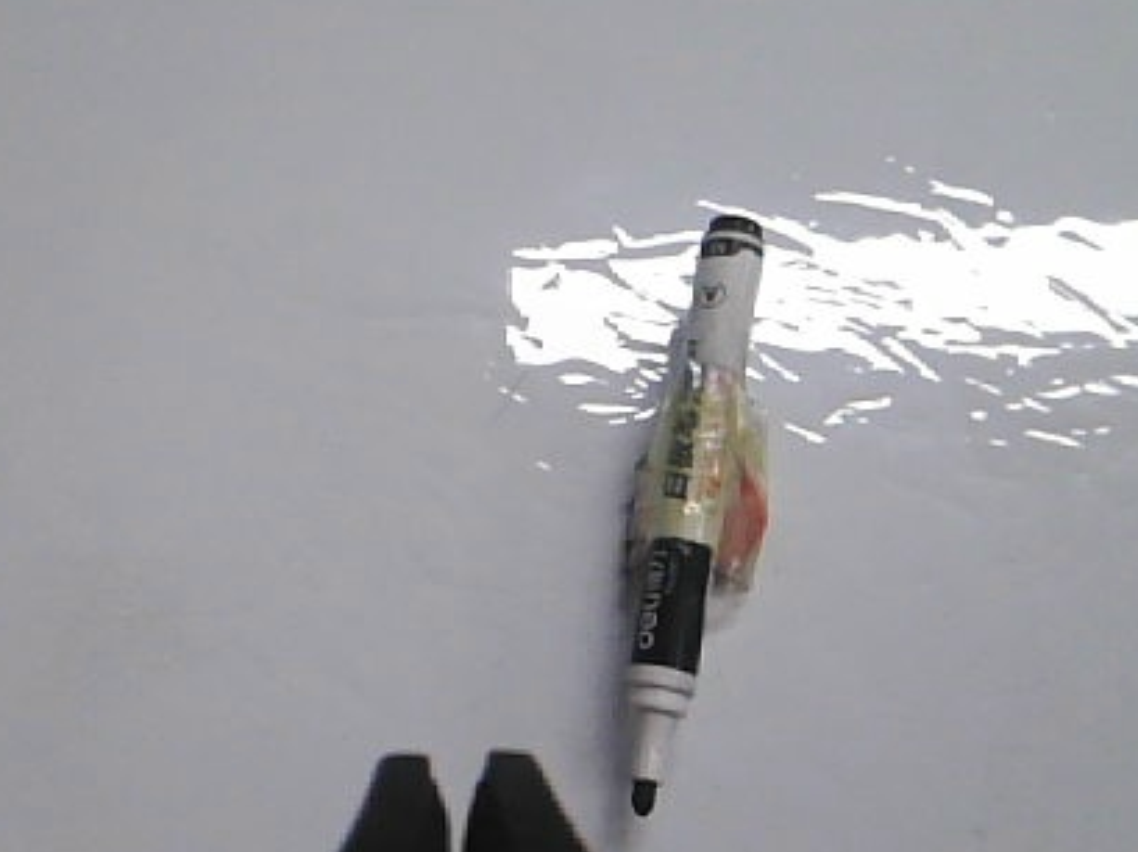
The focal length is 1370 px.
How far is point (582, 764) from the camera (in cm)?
30.0
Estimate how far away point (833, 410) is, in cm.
33.3
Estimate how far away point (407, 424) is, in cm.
32.9
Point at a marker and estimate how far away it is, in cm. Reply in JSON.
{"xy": [696, 505], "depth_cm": 29.6}
